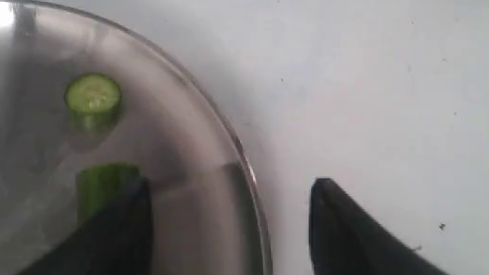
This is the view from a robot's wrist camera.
Horizontally, the green vegetable located at x=92, y=96 is offset from the gripper to the left.
Depth-wise, along the approach, the green vegetable located at x=92, y=96 lies in front of the fingers by 11 cm.
